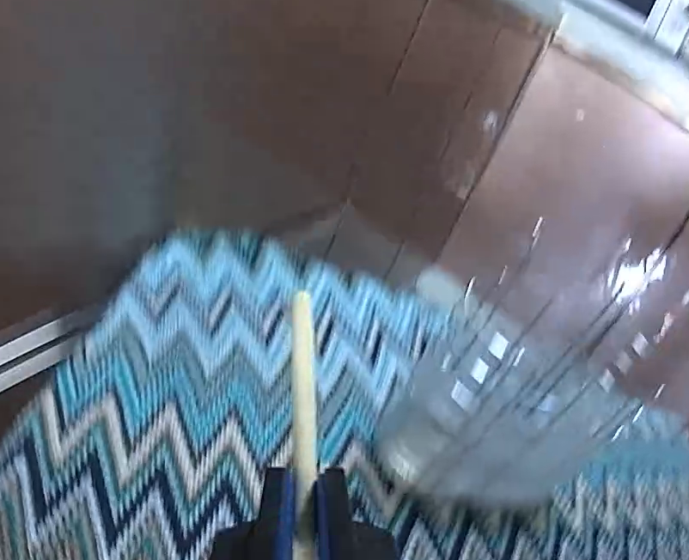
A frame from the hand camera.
<question>What's the depth to pixel [569, 292] in inches? No need to be exact.</question>
<answer>46 inches</answer>
<question>Tell me how far into the scene pixel [58, 83] sits, measured from the camera. (Unit: inches) No need to be exact.</question>
<answer>10 inches</answer>
<question>Do you have the zigzag mat in sight?</question>
<answer>Yep</answer>
